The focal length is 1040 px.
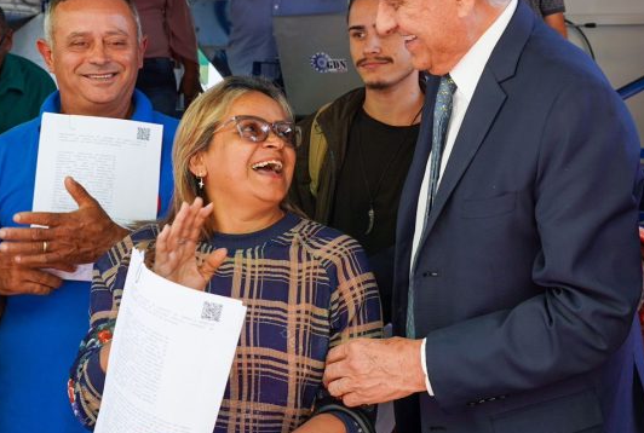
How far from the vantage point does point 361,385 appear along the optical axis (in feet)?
6.84

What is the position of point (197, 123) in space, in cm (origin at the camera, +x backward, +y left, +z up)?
(-243, 29, 22)

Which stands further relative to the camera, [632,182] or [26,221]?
[26,221]

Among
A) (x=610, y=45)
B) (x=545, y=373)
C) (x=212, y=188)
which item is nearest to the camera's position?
(x=545, y=373)

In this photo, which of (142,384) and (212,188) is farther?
(212,188)

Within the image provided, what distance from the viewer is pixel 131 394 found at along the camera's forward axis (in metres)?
2.01

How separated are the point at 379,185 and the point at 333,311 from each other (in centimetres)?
101

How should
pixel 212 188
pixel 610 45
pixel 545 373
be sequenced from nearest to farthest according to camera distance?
pixel 545 373 → pixel 212 188 → pixel 610 45

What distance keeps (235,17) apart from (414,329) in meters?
4.10

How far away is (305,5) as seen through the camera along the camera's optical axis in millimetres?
5674

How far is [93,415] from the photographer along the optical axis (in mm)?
2244

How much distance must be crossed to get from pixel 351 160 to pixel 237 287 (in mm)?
1127

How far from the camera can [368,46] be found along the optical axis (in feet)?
11.3

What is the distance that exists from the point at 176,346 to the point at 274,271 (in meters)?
0.38

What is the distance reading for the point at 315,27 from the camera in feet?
14.8

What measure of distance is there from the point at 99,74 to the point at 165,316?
1.04 m

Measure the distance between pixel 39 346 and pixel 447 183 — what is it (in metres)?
1.19

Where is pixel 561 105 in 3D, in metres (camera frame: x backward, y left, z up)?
(-2.02, -0.47, 0.22)

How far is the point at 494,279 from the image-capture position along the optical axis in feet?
6.85

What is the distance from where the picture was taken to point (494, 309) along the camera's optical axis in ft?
6.92

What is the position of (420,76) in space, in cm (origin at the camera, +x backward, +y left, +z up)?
(-360, -34, 49)

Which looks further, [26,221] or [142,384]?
[26,221]

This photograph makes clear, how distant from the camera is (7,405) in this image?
2.65 m
